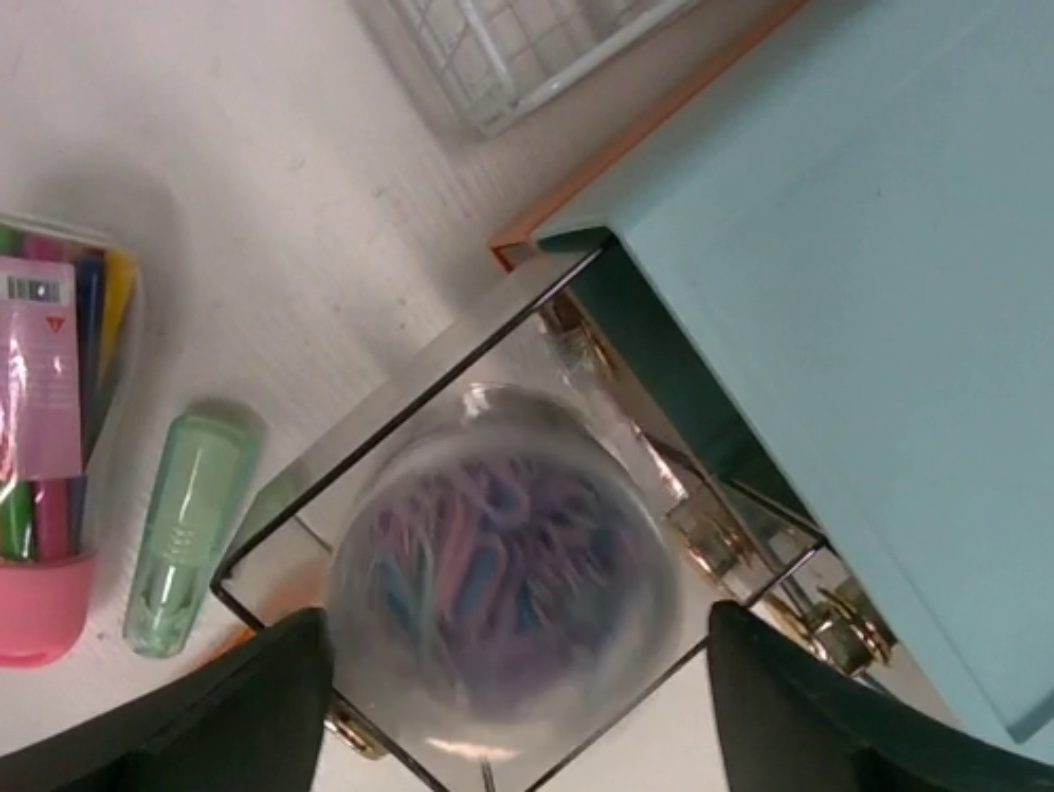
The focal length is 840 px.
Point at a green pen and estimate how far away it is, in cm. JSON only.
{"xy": [208, 464], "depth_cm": 26.3}
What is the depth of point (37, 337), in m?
0.217
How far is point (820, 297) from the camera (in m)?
0.153
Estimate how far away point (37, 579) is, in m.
0.239
